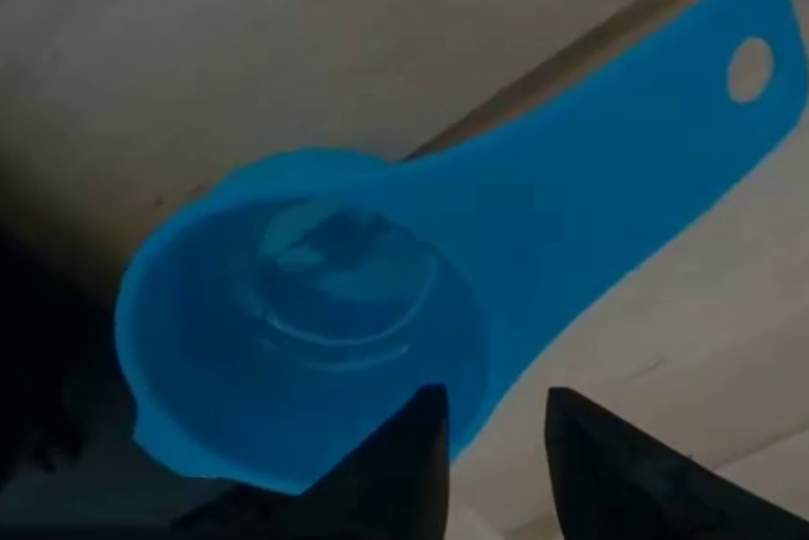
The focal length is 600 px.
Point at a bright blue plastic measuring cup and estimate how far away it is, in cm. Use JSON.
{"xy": [308, 336], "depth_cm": 15.0}
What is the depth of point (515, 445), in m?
0.185
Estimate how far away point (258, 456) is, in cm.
13.0
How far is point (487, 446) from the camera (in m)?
0.185
